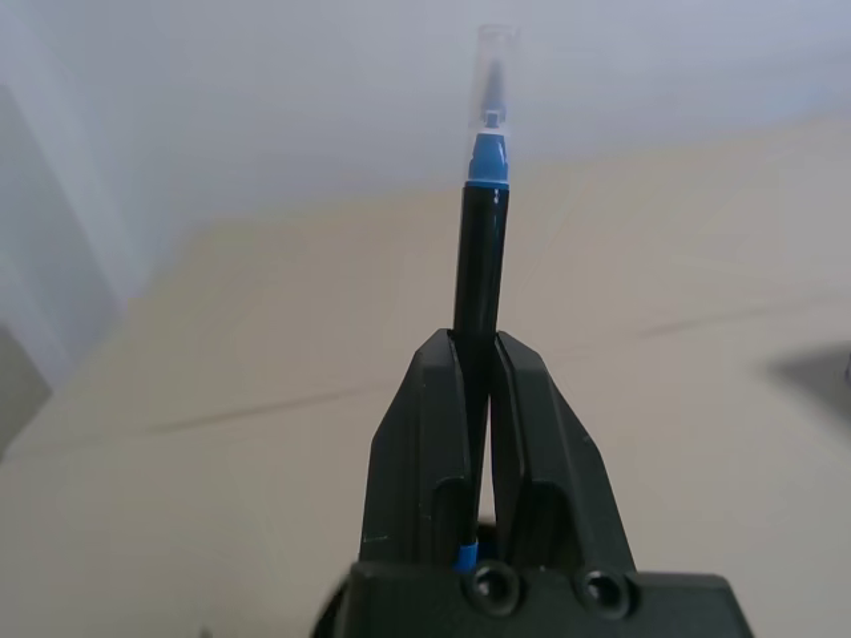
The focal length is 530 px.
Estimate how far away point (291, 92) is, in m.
0.846
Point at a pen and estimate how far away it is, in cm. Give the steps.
Position in the image: (482, 239)
Opposite edges: (459, 249), (502, 252)
Apparent size = √((502 − 459)² + (252 − 249)²) = 43 px
True size ≈ 1.0 cm
Distance from the camera = focal length × true size / apparent size = 530 × 1.0 / 43 = 12.3 cm
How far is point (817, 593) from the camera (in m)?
0.240
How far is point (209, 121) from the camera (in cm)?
85.3
